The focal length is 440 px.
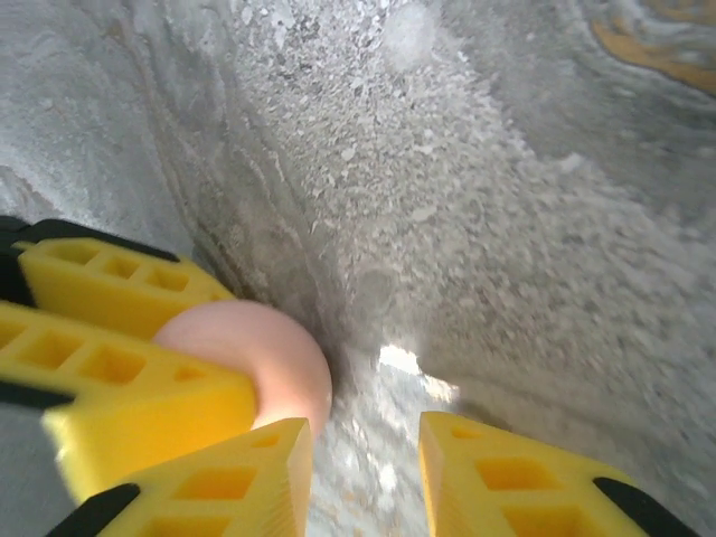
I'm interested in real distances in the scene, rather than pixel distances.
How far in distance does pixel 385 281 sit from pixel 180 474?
56 millimetres

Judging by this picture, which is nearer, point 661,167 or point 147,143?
point 661,167

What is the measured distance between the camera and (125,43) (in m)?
0.143

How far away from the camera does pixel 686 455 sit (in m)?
0.073

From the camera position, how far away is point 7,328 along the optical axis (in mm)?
88

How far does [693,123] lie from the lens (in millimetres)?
62

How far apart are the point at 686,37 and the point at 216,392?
10.0 cm

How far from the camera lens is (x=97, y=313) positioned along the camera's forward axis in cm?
11.1

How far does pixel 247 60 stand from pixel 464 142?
0.064 meters

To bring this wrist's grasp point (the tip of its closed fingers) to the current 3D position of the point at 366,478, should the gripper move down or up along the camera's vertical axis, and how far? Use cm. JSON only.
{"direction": "down", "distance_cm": 2.3}

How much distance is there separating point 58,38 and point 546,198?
0.633 feet

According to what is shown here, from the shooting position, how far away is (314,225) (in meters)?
0.111

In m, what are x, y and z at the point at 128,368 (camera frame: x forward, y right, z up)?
(0.093, -0.049, -0.021)

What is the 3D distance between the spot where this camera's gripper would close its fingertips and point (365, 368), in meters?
0.021

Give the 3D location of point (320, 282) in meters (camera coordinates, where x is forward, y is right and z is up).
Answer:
(0.114, -0.010, -0.004)

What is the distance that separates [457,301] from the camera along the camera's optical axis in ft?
0.301

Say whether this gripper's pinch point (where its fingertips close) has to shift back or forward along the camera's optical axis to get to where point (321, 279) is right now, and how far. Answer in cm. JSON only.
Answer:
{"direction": "forward", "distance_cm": 2.1}

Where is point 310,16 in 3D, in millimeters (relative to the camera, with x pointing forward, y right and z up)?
(97, -11, 57)

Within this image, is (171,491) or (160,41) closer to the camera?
(171,491)

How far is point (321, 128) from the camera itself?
0.337 ft

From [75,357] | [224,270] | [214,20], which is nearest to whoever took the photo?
[75,357]

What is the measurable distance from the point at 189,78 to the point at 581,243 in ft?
0.376

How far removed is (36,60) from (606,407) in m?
0.240

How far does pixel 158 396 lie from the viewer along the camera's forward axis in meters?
0.084

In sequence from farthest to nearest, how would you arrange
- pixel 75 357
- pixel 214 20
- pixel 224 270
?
pixel 224 270
pixel 214 20
pixel 75 357

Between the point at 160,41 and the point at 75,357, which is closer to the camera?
the point at 75,357

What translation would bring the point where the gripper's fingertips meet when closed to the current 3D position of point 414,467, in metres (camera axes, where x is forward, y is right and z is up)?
(0.016, 0.013, -0.015)
